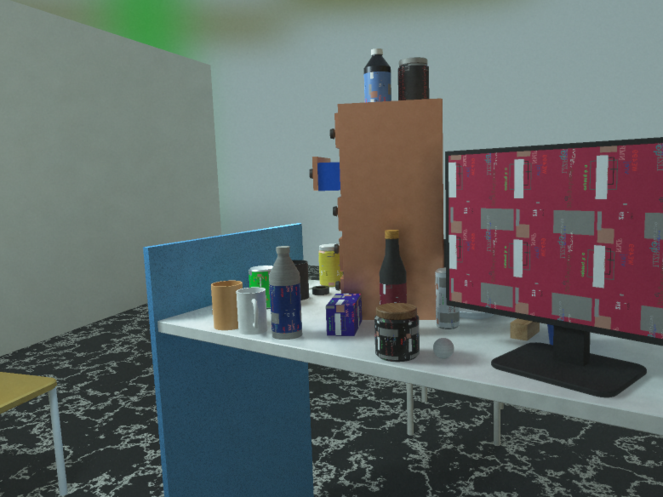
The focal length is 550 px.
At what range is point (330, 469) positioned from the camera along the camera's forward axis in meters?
2.228

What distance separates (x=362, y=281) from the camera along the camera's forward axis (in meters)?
1.334

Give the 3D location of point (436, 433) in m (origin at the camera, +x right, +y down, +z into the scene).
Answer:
(0.479, 0.847, 2.494)

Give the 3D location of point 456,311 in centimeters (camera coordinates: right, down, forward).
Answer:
(28.3, 14.4, 123.6)

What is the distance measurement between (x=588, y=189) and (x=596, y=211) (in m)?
0.039

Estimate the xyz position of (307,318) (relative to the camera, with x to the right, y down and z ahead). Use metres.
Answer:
(-0.060, 0.177, 1.377)

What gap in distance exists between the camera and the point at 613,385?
868mm

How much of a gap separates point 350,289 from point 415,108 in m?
0.457

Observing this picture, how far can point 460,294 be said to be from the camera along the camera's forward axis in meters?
1.118

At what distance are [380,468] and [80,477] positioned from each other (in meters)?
1.227

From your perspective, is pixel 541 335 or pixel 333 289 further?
pixel 333 289

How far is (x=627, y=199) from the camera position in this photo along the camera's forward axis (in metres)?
0.857

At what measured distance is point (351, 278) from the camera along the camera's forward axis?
1337mm

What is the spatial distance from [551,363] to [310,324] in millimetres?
566

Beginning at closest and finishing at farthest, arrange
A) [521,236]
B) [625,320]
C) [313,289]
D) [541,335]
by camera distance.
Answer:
[625,320] → [521,236] → [541,335] → [313,289]

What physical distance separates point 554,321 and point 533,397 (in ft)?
0.531

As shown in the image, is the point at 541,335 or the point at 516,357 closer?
the point at 516,357

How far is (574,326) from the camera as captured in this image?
0.946 metres

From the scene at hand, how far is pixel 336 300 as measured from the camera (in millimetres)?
1257

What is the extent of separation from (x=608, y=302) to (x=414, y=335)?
1.114ft

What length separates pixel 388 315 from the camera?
1.030 m

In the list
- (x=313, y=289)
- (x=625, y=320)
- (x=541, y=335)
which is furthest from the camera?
(x=313, y=289)
